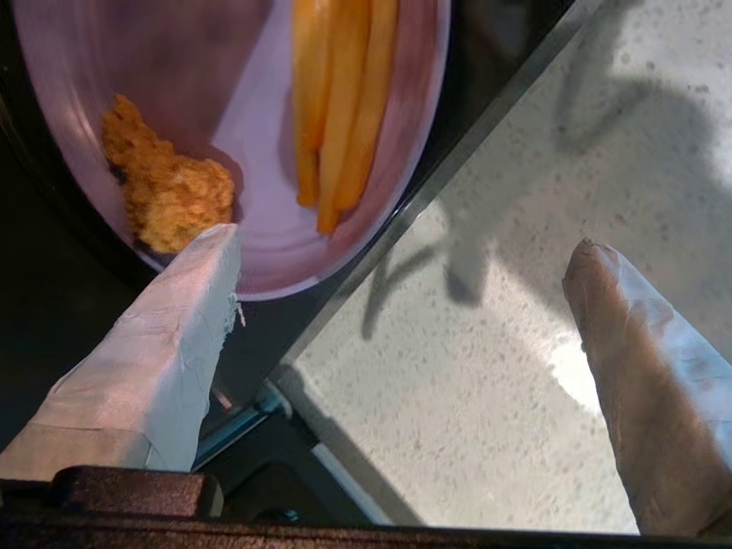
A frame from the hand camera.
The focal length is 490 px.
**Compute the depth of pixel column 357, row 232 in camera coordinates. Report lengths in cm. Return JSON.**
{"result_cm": 16.4}

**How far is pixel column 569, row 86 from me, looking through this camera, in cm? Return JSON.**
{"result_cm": 19.0}

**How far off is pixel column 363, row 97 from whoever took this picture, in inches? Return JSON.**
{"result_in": 6.3}

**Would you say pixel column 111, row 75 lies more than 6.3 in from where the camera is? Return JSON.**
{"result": true}

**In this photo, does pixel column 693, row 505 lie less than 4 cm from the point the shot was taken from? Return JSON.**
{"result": false}

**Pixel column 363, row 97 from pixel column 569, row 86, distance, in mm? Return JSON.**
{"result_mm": 87}

